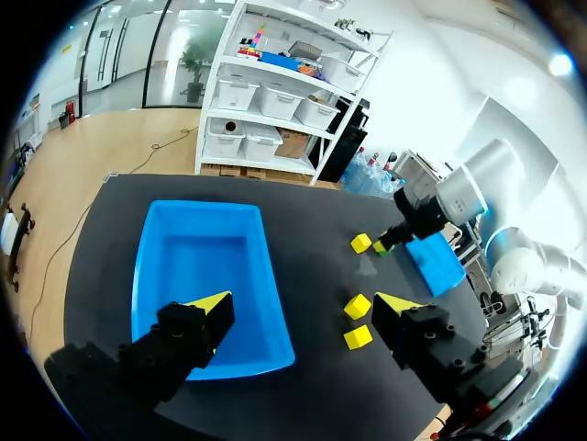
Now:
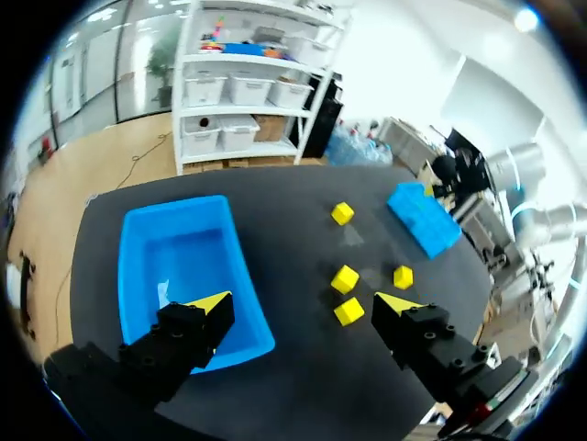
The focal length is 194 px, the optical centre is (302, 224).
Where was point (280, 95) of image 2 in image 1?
[307, 113]
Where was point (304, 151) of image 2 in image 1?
[321, 173]
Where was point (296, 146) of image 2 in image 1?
[315, 167]
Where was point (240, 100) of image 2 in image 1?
[269, 111]
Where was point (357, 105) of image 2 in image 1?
[379, 134]
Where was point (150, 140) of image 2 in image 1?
[173, 132]
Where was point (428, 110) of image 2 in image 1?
[446, 149]
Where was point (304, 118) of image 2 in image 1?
[326, 140]
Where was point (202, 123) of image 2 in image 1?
[228, 126]
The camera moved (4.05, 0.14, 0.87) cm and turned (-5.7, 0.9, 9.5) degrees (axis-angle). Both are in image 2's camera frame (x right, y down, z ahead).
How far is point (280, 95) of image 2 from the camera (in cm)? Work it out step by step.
Match in image 1: (307, 113)
Lens distortion: too large to triangulate
Estimated depth ≈ 123.5 cm
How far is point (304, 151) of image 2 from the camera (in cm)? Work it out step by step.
Match in image 1: (321, 173)
Lens distortion: small
Corrected for the turn = (321, 173) rotated by (5.7, -0.9, -9.5) degrees = (308, 150)
Disparity in x = 308 − 304 = 4 px, too small to triangulate
Estimated depth ≈ 187.4 cm
